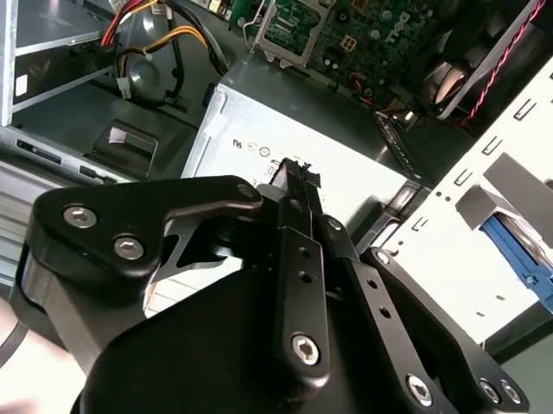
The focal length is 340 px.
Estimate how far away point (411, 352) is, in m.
0.074
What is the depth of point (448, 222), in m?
0.418
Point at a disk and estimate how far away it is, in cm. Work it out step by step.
Position in the image: (523, 260)
Edge pixels: (514, 271), (541, 249)
Apparent span = √((541 − 514)² + (271 − 249)²) = 35 px
Actual span ≈ 3.3 cm
Depth = focal length × actual span / apparent span = 340 × 3.3 / 35 = 32.1 cm
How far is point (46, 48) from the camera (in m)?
0.216
